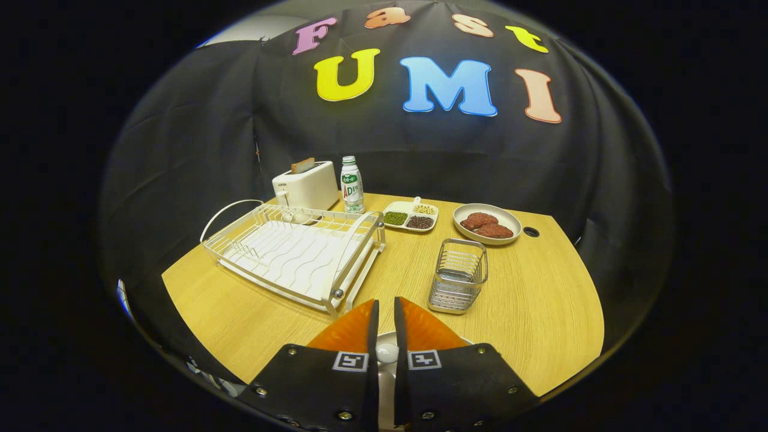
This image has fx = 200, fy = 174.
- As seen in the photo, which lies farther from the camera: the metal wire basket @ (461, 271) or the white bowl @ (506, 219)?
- the white bowl
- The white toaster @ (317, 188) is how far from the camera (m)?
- 0.550 meters
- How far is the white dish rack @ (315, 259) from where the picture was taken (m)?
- 0.399 meters
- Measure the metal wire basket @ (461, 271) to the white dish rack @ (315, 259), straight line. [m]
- 0.299 meters
